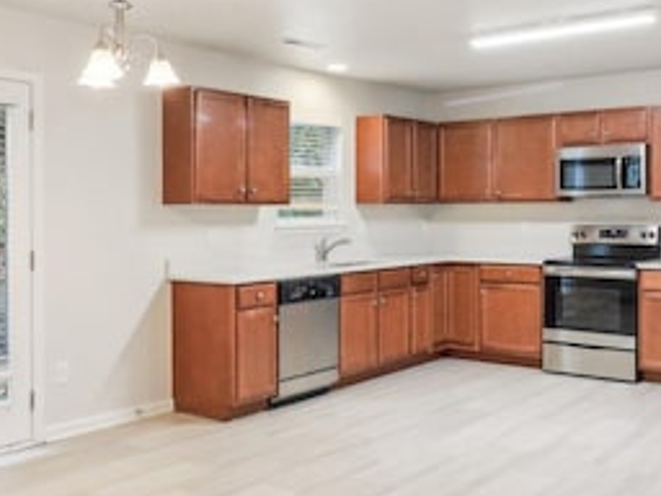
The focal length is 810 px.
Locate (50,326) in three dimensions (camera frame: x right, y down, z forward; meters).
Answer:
(-1.63, 0.46, 4.94)

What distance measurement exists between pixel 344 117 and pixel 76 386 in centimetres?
319

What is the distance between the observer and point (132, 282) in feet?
17.6

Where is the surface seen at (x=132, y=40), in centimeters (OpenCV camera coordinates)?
(-126, -135, 532)

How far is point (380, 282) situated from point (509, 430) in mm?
1856

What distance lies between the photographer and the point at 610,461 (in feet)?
13.9

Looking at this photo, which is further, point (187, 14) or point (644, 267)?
point (644, 267)

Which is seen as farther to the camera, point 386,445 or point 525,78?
point 525,78

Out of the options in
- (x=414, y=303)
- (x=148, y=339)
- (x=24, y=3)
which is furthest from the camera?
(x=414, y=303)

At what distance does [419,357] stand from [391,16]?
10.6ft

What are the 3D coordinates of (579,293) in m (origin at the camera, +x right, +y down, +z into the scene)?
(1.99, 0.36, 6.31)

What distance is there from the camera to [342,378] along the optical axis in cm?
610

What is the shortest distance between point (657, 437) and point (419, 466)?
58.8 inches

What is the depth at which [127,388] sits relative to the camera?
537cm

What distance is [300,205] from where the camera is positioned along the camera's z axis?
6.62 meters

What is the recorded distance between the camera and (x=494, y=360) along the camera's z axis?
23.0 ft

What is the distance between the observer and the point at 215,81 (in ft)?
19.0

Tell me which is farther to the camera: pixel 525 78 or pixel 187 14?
pixel 525 78

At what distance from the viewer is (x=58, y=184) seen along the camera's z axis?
495 centimetres

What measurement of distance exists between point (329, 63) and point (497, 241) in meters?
2.46

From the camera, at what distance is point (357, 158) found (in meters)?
7.08

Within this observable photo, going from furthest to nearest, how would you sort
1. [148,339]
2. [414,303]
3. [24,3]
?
[414,303]
[148,339]
[24,3]

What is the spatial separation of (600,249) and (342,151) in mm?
2350
